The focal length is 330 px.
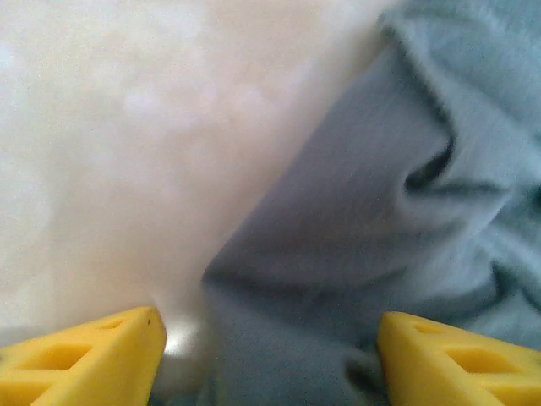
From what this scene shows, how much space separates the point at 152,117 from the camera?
0.276ft

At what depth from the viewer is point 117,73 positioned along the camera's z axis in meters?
0.080

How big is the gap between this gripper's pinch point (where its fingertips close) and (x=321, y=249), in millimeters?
27

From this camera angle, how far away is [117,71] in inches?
3.15

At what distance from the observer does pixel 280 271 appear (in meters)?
0.093

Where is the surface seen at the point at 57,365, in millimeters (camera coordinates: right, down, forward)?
(-45, 35, 72)

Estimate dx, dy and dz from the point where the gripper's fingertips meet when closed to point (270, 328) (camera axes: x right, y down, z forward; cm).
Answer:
(0.1, -0.1, -0.5)

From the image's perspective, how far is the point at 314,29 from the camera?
9.3cm

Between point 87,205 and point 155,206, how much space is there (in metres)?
0.016

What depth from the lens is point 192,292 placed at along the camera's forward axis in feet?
0.310

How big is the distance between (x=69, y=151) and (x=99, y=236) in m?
0.022

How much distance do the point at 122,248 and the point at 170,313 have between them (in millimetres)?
23

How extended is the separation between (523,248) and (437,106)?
0.191 feet

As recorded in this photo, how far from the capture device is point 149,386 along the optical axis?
87 mm

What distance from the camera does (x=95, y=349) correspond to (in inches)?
2.70

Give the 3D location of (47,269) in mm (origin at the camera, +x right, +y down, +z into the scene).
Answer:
(-54, 16, 82)

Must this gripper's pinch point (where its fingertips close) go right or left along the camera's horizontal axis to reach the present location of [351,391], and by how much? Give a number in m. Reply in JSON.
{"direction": "right", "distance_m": 0.021}

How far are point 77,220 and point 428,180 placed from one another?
3.85 inches

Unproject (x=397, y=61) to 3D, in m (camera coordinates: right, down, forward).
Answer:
(0.039, -0.042, 0.097)

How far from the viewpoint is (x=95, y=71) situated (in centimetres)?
7.9

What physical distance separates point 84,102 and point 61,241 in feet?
0.113

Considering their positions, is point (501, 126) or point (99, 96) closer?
point (99, 96)
